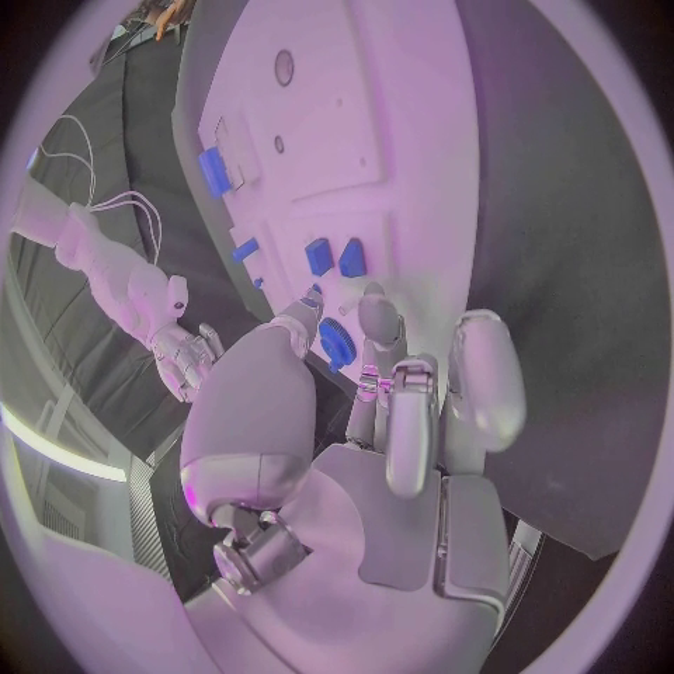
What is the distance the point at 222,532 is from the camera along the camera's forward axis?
0.591 metres

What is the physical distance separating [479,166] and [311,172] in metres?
0.111

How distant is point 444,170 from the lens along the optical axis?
2.72 inches

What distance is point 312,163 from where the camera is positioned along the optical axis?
0.115 metres

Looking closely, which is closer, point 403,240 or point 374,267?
point 403,240

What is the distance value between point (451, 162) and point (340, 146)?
6.6 cm

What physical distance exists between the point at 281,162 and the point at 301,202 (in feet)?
0.117

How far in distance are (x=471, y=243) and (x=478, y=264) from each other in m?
0.011

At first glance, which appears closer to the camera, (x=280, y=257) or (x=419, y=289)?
(x=419, y=289)

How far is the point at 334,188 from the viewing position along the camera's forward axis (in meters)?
0.116

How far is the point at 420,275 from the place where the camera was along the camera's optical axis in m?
0.111

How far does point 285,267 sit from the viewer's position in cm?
23.4

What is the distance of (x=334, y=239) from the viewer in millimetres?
144

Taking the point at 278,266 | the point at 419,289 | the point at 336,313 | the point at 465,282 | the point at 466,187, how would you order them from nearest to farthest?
the point at 466,187
the point at 465,282
the point at 419,289
the point at 336,313
the point at 278,266

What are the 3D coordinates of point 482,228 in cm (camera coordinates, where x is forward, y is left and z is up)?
(7.2, -7.0, 4.4)

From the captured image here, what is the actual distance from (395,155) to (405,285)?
6.8cm

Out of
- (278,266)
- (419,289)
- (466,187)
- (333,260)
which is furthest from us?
(278,266)

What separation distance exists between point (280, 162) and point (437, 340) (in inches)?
6.98

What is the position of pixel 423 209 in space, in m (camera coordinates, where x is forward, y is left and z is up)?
(0.088, -0.045, 0.057)

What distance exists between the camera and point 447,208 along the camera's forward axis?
7.9cm

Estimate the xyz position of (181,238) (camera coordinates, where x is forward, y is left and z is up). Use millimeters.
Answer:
(679, 768, 396)

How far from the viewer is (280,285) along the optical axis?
0.278 m

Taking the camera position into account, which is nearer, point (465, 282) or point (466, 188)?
point (466, 188)
